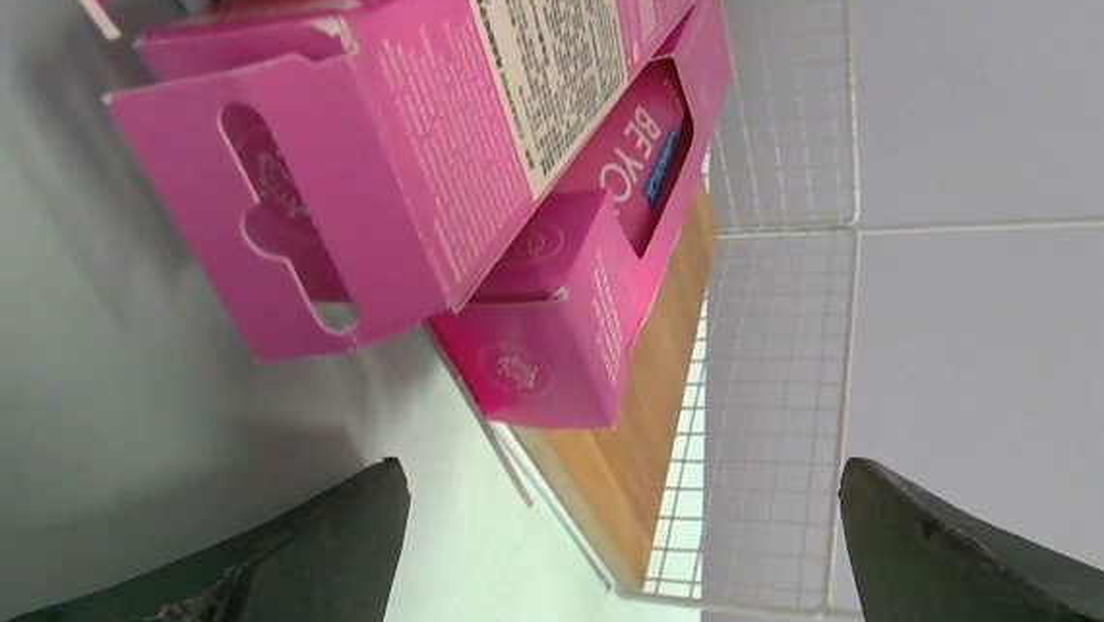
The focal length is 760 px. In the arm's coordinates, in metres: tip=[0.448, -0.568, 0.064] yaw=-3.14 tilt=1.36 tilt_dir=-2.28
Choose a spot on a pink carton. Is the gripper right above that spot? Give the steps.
Pink carton: at (355, 132)
Spot straight below the gripper: (408, 465)
Error right in the picture: about -0.068 m
Error up in the picture: about 0.049 m
Picture right, in the arm's axes = (cos(yaw), sin(yaw)) = (cos(-3.14), sin(-3.14)) = (-1.000, -0.002)
Picture up, in the arm's axes = (-sin(yaw), cos(yaw)) = (0.002, -1.000)
Move = error right * picture right + error up * picture up = -0.068 * (-1.000, -0.002) + 0.049 * (0.002, -1.000) = (0.068, -0.049) m
New position = tip + move = (0.448, -0.568) + (0.068, -0.049) = (0.516, -0.617) m
Length of the move = sqrt(0.068^2 + (-0.049)^2) = 0.084 m
Lined up (within 0.02 m)? 0.084 >= 0.02, so no
